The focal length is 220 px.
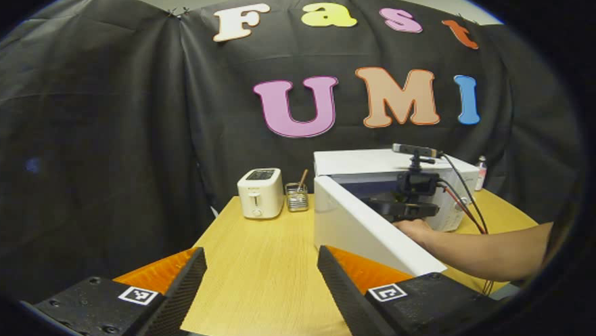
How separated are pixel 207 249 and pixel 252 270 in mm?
175

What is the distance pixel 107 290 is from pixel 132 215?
2.296 ft

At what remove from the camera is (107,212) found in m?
0.467

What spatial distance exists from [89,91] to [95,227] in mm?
495

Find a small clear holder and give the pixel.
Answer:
(296, 196)

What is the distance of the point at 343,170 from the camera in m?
0.528

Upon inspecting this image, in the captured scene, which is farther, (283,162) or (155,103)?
(283,162)

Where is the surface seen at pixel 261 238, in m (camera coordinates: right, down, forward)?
(-0.106, 0.243, 0.620)

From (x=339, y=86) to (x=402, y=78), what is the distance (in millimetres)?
286

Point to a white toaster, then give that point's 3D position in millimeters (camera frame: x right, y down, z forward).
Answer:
(260, 193), at (-117, 92, 675)

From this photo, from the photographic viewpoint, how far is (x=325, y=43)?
0.731 m

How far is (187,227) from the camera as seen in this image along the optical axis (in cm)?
81.1

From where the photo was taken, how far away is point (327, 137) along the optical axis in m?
0.866

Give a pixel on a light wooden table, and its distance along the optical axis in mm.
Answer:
(260, 274), 456 mm

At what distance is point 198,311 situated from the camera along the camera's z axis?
12.35 inches

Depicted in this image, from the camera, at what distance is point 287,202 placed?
2.643ft

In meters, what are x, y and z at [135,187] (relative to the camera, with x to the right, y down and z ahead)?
(-0.544, 0.077, 0.577)

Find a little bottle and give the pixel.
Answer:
(481, 174)

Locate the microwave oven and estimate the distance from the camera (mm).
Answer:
[378,183], 499 mm

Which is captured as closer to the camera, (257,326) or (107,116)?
(257,326)

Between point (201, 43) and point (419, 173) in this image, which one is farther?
point (201, 43)

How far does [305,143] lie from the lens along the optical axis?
2.878 feet
